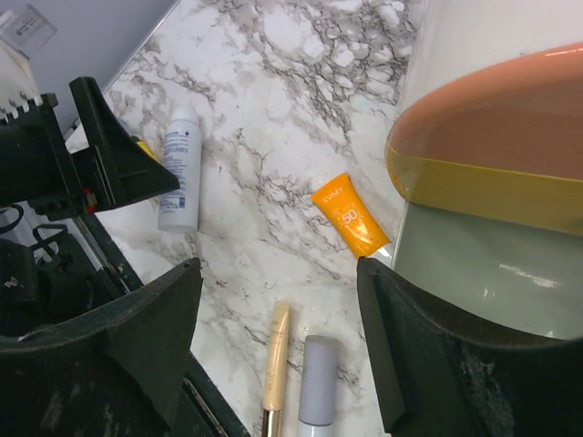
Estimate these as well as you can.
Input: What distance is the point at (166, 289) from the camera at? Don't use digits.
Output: Eleven centimetres.
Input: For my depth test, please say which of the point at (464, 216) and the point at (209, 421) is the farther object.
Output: The point at (209, 421).
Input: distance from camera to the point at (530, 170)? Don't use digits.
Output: Fifteen centimetres.
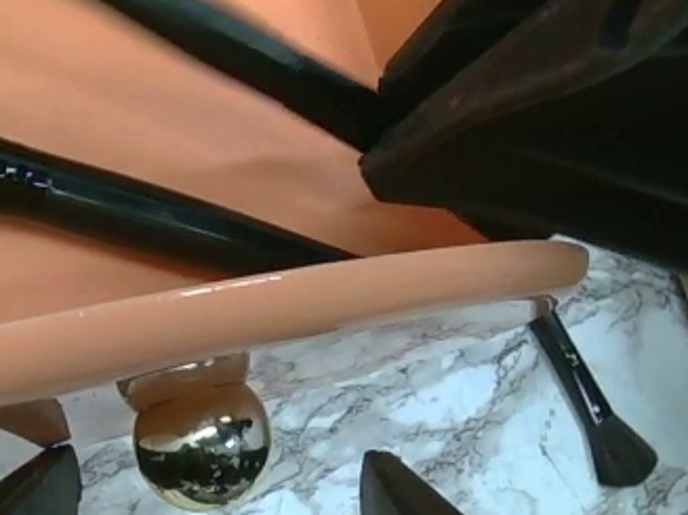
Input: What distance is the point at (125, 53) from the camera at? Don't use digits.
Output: Eighteen centimetres.
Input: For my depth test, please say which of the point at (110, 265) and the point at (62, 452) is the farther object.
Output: The point at (110, 265).
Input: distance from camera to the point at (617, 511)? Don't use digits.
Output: Forty-six centimetres.
